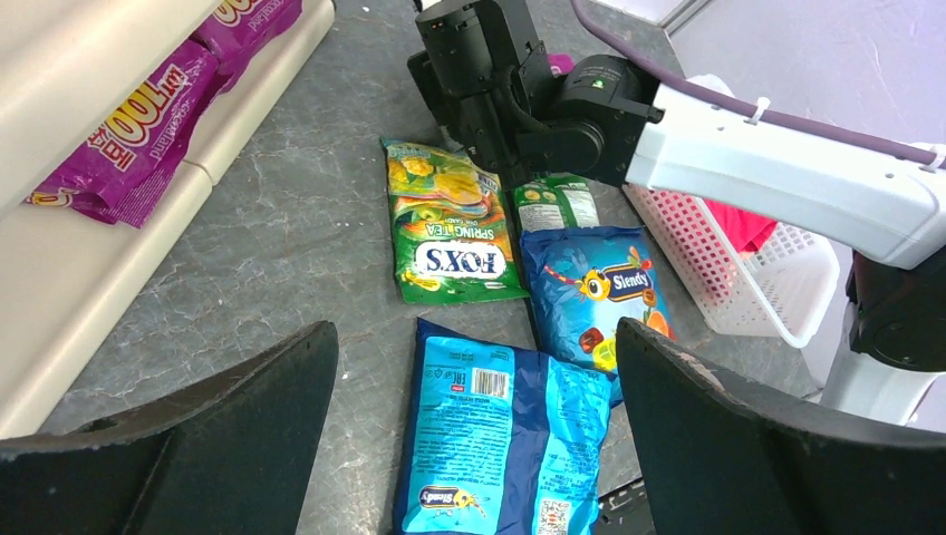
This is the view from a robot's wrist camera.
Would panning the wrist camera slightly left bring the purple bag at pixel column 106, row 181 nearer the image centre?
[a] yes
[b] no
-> [a] yes
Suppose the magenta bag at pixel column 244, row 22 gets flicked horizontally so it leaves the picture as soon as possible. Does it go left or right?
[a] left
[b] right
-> [a] left
